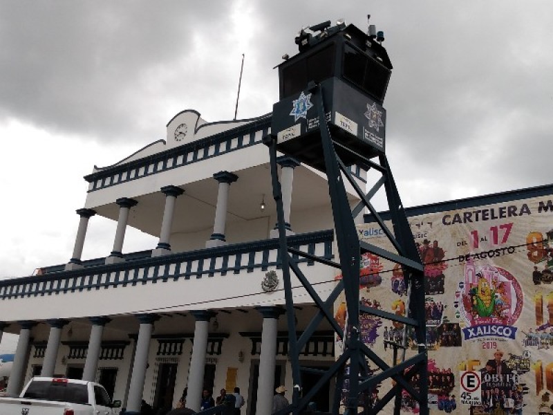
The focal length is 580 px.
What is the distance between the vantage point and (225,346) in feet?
65.9

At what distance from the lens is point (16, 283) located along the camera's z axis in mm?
24562

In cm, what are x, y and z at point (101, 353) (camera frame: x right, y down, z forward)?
(-757, 628, 2512)

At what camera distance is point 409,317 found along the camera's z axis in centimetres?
894

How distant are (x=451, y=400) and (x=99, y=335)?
42.4 ft

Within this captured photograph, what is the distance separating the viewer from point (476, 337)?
11.9 metres

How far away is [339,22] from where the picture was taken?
29.7 ft

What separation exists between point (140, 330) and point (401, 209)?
11.8 meters

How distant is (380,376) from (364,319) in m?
6.05

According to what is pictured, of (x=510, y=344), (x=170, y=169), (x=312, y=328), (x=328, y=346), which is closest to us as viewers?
(x=312, y=328)

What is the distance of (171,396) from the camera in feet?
70.0

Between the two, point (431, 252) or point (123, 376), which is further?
point (123, 376)

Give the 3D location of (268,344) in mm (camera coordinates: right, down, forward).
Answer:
(-206, 3557, 15086)

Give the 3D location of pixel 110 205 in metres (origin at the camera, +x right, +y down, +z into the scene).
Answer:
(-6.66, -0.07, 23.39)

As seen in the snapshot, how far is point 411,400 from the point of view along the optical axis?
12.4 metres

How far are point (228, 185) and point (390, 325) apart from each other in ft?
25.0

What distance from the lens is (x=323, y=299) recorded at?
1444 cm

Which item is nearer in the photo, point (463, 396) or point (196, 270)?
point (463, 396)

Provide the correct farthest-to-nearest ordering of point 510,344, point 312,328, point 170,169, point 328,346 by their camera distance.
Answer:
point 170,169 > point 328,346 > point 510,344 > point 312,328

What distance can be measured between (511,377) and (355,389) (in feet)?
17.3

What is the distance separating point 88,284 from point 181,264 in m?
5.01

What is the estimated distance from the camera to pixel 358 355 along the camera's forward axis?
25.0 feet
